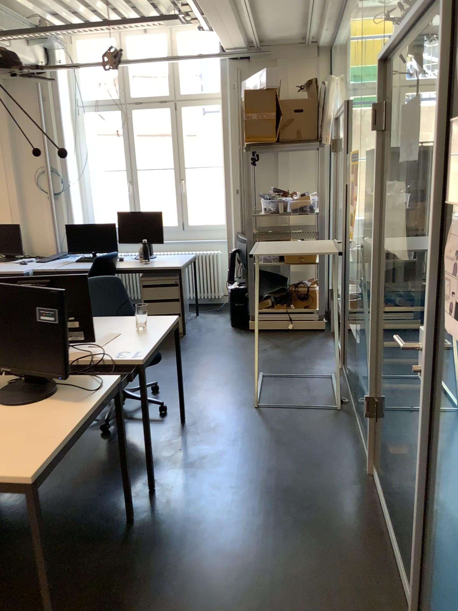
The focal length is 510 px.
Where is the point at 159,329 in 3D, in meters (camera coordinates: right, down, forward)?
(-0.40, 0.18, 2.99)

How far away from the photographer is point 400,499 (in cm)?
242

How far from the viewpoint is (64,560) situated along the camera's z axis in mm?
2174

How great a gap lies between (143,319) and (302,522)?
1540 mm

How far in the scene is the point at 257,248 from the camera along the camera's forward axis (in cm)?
328

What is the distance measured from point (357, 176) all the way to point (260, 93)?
4.60ft

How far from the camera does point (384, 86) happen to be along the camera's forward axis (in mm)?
2283

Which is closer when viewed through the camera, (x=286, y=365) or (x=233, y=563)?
(x=233, y=563)

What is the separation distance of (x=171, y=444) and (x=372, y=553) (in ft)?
4.52

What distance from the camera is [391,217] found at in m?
2.59

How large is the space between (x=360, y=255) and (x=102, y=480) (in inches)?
88.4

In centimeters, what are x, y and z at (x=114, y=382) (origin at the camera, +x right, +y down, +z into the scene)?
(-52, 38, 231)

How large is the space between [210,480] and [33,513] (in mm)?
1277

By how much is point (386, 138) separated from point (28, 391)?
195 centimetres

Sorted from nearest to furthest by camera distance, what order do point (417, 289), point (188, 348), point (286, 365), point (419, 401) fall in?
point (419, 401), point (417, 289), point (286, 365), point (188, 348)

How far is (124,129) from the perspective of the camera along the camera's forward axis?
252 centimetres

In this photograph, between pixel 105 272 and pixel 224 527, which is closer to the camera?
pixel 224 527

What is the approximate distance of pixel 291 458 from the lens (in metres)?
2.91

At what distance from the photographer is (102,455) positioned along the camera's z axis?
3.00 m

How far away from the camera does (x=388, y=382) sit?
2572 mm

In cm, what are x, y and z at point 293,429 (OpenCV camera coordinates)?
(42, 84, 325)

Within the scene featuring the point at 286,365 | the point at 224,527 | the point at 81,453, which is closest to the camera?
the point at 224,527

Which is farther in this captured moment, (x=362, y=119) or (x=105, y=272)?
(x=362, y=119)
